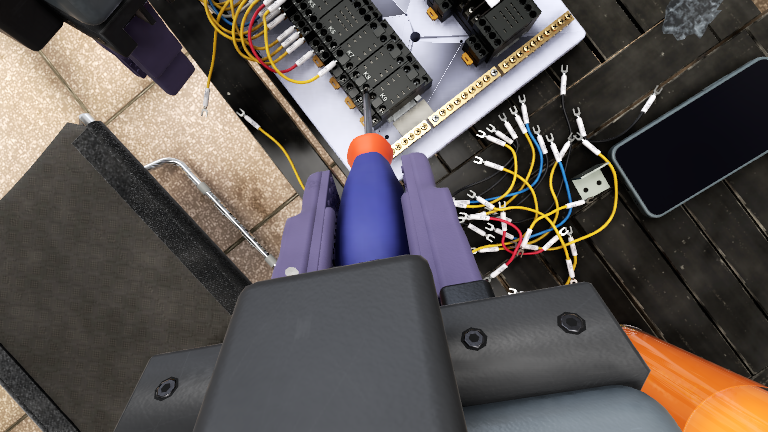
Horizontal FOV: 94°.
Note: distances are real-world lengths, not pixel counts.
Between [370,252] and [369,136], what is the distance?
0.269ft

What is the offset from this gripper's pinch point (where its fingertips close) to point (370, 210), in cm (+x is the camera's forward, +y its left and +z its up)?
(-3.6, -0.1, -1.0)

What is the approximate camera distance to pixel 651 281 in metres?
0.330

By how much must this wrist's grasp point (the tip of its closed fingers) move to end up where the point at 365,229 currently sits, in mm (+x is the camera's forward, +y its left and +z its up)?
(-43, 1, -16)

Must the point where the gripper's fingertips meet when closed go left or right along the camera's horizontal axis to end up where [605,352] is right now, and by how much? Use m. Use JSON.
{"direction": "right", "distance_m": 0.042}

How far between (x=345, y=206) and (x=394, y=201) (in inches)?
0.70

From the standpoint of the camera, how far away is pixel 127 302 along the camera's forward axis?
0.521m

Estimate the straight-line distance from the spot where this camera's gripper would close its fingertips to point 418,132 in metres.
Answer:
0.164

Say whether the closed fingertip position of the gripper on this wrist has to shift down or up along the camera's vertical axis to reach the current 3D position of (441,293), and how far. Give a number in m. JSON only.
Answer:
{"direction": "down", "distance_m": 0.031}

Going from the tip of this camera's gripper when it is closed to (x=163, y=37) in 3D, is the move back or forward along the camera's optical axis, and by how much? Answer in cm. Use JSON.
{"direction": "forward", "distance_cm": 7.3}

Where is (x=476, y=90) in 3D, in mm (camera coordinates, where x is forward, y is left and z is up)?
(307, -79, 107)

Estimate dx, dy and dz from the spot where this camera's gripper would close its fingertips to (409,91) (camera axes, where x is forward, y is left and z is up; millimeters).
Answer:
(131, -26, 88)

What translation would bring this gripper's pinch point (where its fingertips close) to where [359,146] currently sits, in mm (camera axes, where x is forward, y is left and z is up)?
(14, 6, 21)

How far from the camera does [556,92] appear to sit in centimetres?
33.0

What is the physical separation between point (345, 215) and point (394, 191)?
0.073ft

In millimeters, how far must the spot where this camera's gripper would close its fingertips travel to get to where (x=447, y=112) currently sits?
180

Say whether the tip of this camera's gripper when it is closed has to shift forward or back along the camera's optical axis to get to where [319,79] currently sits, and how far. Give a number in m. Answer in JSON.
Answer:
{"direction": "forward", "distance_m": 0.164}

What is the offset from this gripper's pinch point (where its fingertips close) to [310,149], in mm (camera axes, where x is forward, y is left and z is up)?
(184, 65, 52)

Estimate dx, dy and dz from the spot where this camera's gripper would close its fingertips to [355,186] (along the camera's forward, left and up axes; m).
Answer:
(-0.021, 0.006, -0.001)

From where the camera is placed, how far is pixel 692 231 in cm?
32.7
